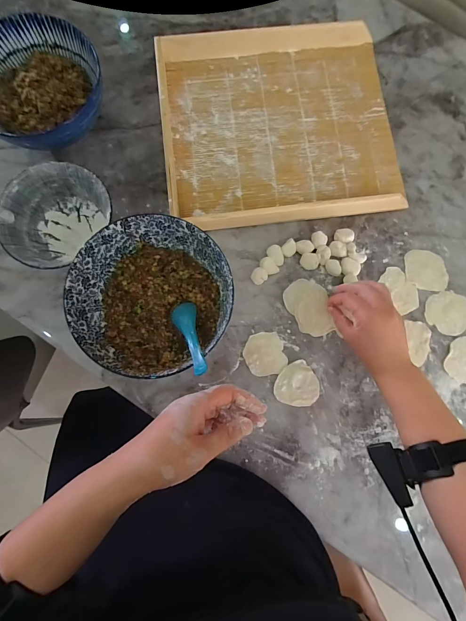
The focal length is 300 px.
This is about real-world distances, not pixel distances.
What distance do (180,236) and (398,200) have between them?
346 mm

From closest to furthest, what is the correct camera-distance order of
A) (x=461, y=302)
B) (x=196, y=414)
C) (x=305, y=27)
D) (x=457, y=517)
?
(x=196, y=414), (x=457, y=517), (x=461, y=302), (x=305, y=27)

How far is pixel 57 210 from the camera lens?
0.479 metres

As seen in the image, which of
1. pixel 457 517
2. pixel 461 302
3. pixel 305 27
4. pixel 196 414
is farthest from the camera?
pixel 305 27

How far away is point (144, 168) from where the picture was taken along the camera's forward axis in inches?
20.28

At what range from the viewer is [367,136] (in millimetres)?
526

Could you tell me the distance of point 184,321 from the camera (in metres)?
0.403

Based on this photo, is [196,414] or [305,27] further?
[305,27]

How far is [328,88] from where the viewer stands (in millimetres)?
540

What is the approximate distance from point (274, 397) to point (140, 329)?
226 mm

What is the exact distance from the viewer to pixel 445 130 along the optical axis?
1.765 ft

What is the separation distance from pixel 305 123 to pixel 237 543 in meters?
0.633

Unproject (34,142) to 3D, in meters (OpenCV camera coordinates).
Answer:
(-0.321, -0.271, 0.485)

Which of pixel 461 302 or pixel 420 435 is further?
pixel 461 302

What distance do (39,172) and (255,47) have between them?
17.26 inches

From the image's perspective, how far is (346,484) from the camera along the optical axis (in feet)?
1.472

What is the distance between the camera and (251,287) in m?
0.492

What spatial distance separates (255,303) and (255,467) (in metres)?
0.250

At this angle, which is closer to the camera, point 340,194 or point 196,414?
point 196,414

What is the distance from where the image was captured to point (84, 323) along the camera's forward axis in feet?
1.309

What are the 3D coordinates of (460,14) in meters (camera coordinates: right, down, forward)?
(0.436, -0.568, 0.576)

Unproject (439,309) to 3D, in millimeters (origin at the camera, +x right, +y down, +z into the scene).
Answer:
(337, -1, 490)

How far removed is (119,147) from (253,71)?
27.7cm
